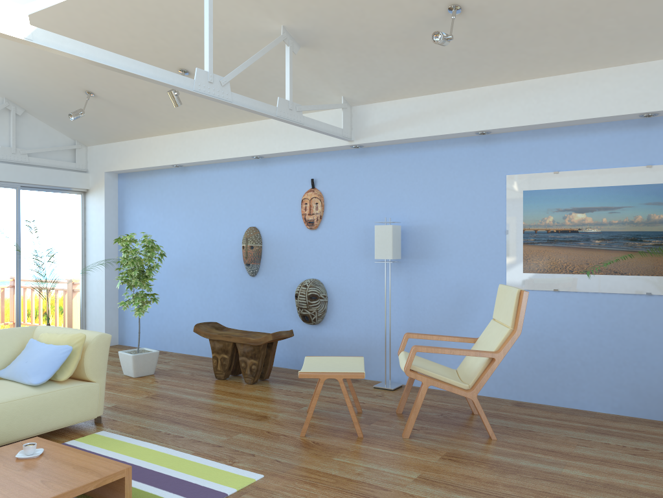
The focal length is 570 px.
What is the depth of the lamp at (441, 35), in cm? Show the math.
Opposite edges: (460, 6), (437, 44)
Real span ≈ 29.8 cm
Apparent span = √((460 − 437)² + (44 − 6)²) = 44 px
Distance = focal length × real span / apparent span = 570 × 29.8 / 44 = 386.0 cm
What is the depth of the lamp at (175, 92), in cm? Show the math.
Opposite edges: (182, 68), (174, 107)
Real span ≈ 36.4 cm
Apparent span = √((182 − 174)² + (107 − 68)²) = 40 px
Distance = focal length × real span / apparent span = 570 × 36.4 / 40 = 518.7 cm
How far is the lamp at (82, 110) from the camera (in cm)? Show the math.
Opposite edges: (92, 92), (71, 120)
Real span ≈ 37.1 cm
Apparent span = √((92 − 71)² + (120 − 92)²) = 35 px
Distance = focal length × real span / apparent span = 570 × 37.1 / 35 = 604.2 cm
